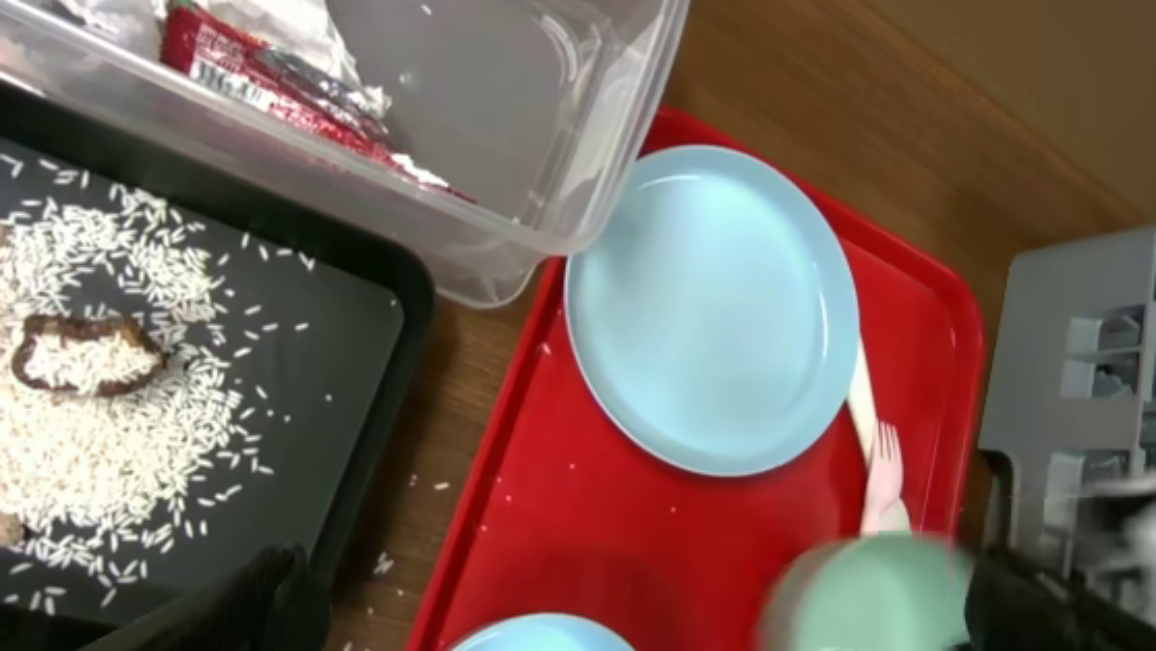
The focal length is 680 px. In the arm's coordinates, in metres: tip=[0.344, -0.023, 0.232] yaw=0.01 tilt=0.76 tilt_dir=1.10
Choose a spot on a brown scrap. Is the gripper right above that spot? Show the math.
Brown scrap: pixel (85, 355)
Where the gripper would land: (434, 505)
Offset right in the image ≈ -0.133 m
Offset up in the image ≈ 0.056 m
Image right, in the arm's axes = (cos(yaw), sin(yaw)) = (cos(0.01), sin(0.01)) = (1.000, 0.010)
Image up, in the arm's axes = (-sin(yaw), cos(yaw)) = (-0.010, 1.000)
Move = offset right × image right + offset up × image up = -0.133 × (1.000, 0.010) + 0.056 × (-0.010, 1.000) = (-0.134, 0.055) m
Target = tip + move = (0.344, -0.023) + (-0.134, 0.055) = (0.210, 0.032) m
Length of the move = √((-0.134)² + 0.055²) = 0.145 m
Lined up (within 0.02 m)? 0.145 ≥ 0.02, so no
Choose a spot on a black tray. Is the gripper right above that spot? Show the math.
Black tray: pixel (295, 341)
Where the gripper would land: (434, 505)
Offset right in the image ≈ -0.066 m
Offset up in the image ≈ 0.073 m
Image right, in the arm's axes = (cos(yaw), sin(yaw)) = (cos(0.01), sin(0.01)) = (1.000, 0.010)
Image up, in the arm's axes = (-sin(yaw), cos(yaw)) = (-0.010, 1.000)
Move = offset right × image right + offset up × image up = -0.066 × (1.000, 0.010) + 0.073 × (-0.010, 1.000) = (-0.067, 0.072) m
Target = tip + move = (0.344, -0.023) + (-0.067, 0.072) = (0.277, 0.049) m
Length of the move = √((-0.067)² + 0.072²) = 0.098 m
Lined up (within 0.02 m)? 0.098 ≥ 0.02, so no
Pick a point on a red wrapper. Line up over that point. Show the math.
Red wrapper: pixel (255, 71)
Where the gripper would land: (434, 505)
Offset right in the image ≈ -0.088 m
Offset up in the image ≈ 0.175 m
Image right, in the arm's axes = (cos(yaw), sin(yaw)) = (cos(0.01), sin(0.01)) = (1.000, 0.010)
Image up, in the arm's axes = (-sin(yaw), cos(yaw)) = (-0.010, 1.000)
Move = offset right × image right + offset up × image up = -0.088 × (1.000, 0.010) + 0.175 × (-0.010, 1.000) = (-0.090, 0.174) m
Target = tip + move = (0.344, -0.023) + (-0.090, 0.174) = (0.254, 0.151) m
Length of the move = √((-0.090)² + 0.174²) = 0.196 m
Lined up before the move (within 0.02 m)? 0.196 ≥ 0.02, so no
